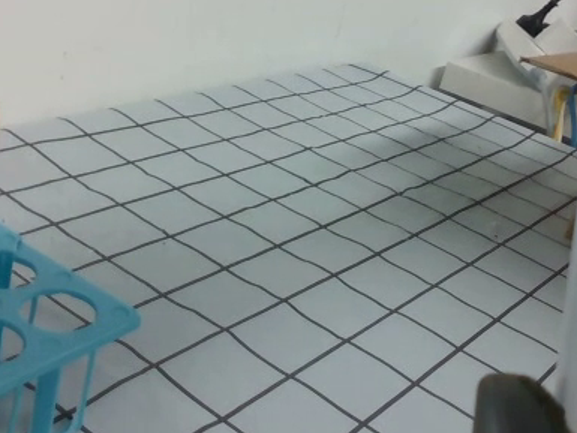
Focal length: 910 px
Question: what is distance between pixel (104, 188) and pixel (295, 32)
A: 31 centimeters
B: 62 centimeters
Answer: A

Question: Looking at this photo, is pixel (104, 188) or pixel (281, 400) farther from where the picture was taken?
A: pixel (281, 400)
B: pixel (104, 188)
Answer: B

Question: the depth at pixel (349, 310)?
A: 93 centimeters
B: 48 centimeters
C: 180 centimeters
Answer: B

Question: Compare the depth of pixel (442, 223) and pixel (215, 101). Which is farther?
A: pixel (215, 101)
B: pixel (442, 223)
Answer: A

